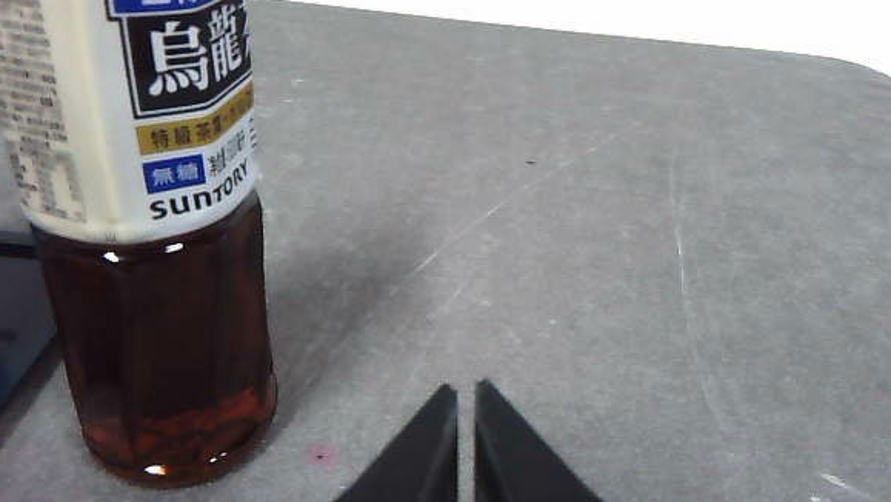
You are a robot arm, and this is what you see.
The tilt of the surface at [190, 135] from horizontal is 89°.
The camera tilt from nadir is 55°.
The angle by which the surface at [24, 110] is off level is 89°.
